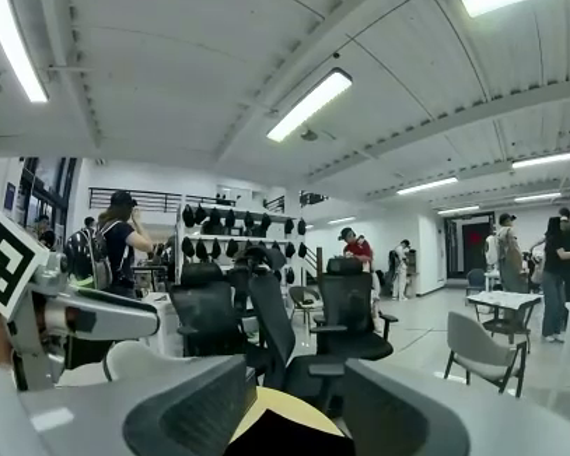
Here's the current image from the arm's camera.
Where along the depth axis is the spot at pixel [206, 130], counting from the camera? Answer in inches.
It's roughly 110.3in from the lens.
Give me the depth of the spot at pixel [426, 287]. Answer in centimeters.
Roughly 457.8cm.
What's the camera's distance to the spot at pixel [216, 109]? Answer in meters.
Its depth is about 2.395m.
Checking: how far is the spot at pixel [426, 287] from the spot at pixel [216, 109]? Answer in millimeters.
Roughly 5738mm in a straight line.
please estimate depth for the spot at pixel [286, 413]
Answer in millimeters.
394mm or so.
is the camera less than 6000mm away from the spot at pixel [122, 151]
Yes
